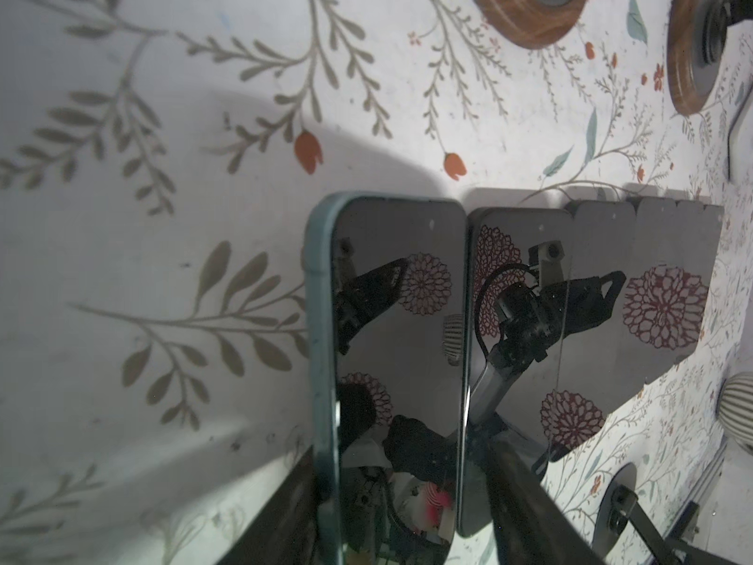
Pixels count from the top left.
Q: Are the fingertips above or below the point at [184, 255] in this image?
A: below
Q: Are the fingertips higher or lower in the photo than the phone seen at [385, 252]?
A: lower
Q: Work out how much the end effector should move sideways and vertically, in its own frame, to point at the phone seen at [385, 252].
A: left by 0.7 centimeters; up by 5.3 centimeters
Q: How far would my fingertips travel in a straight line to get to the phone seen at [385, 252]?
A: 5.9 centimeters
